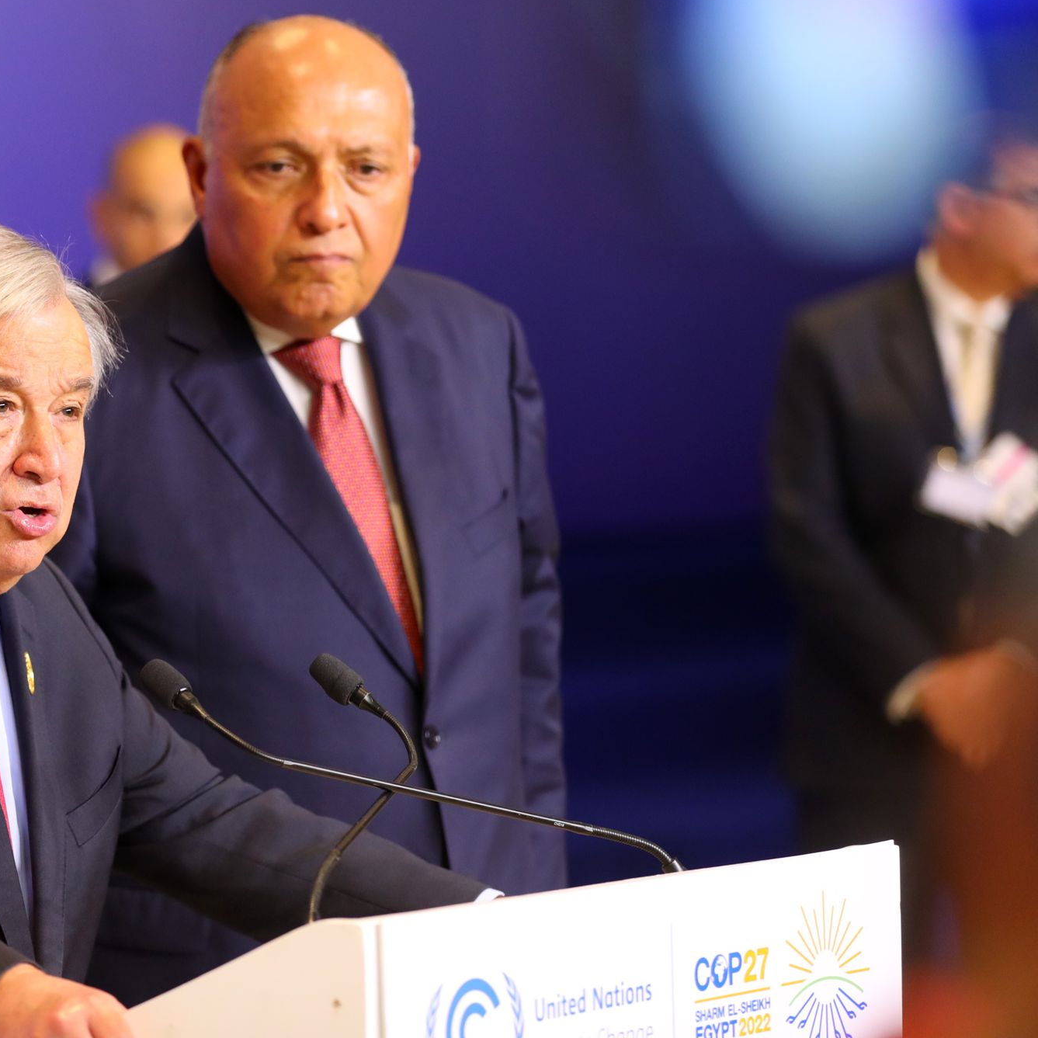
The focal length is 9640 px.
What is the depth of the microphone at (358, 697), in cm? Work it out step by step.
Opposite edges: (318, 655), (318, 919)
Actual size across the view ≈ 19.3 cm
Apparent size = 919 - 655 = 264 px
Depth = focal length · actual size / apparent size = 9640 · 19.3 / 264 = 704.7 cm
